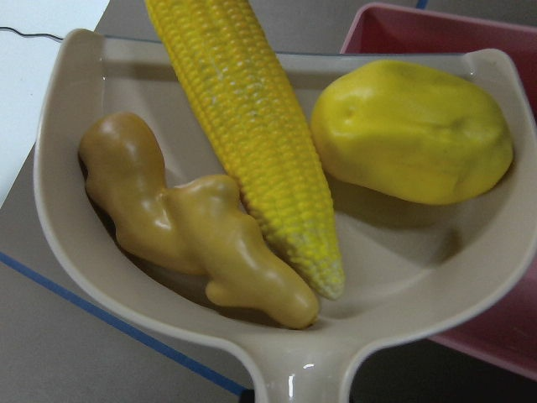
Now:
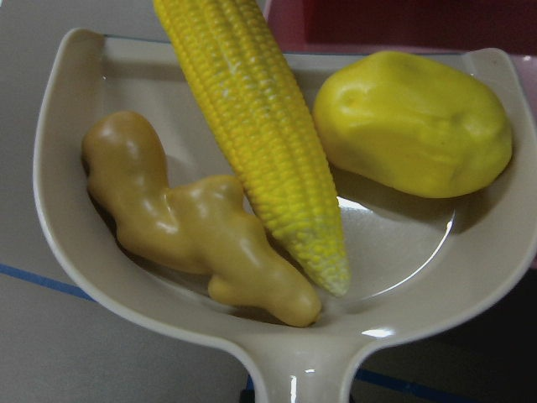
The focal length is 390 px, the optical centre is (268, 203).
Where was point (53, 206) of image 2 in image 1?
moved
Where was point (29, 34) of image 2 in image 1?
hidden
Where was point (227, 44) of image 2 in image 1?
moved
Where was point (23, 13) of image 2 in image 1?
hidden
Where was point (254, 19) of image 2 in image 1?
moved
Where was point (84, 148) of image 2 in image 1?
moved
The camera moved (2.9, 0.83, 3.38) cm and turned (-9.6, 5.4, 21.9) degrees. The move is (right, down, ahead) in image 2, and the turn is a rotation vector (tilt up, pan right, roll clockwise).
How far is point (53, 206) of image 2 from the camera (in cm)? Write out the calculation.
Same point in image 1: it moved, so can't triangulate
Estimated depth ≈ 16.2 cm
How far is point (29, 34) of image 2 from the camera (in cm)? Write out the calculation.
Same point in image 1: hidden, so can't triangulate
Estimated depth ≈ 41.2 cm
